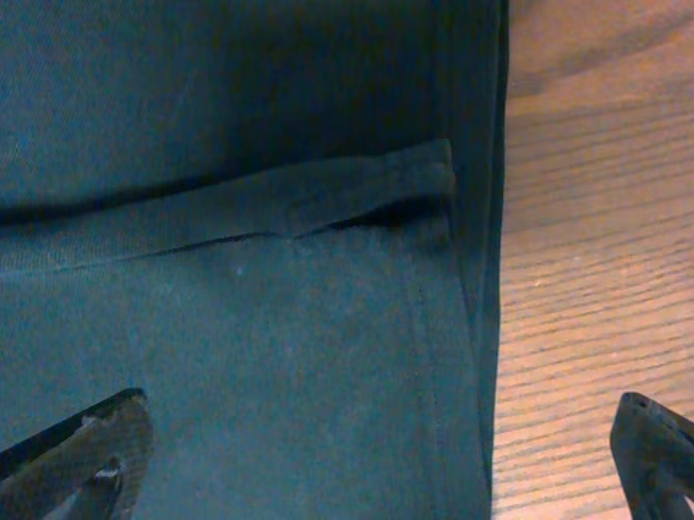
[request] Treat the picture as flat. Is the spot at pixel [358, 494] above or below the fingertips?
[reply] In the picture, the spot at pixel [358, 494] is below the fingertips.
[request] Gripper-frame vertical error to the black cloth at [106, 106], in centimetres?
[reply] You'd move 5.5 centimetres up.
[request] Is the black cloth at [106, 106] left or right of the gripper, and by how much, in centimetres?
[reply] My estimate is 8.1 centimetres to the left.
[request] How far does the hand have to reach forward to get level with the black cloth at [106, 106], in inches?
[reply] It's 2.8 inches.
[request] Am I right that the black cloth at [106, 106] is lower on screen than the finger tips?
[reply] No.
